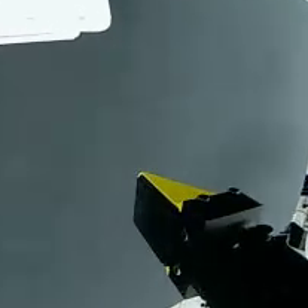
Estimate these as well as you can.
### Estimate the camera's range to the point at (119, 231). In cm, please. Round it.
43

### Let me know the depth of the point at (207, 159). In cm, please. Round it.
53

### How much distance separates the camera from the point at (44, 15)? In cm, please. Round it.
22

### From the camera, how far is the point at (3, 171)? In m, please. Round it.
0.29

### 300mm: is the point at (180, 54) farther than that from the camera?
yes

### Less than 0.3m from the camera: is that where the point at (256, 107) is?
no

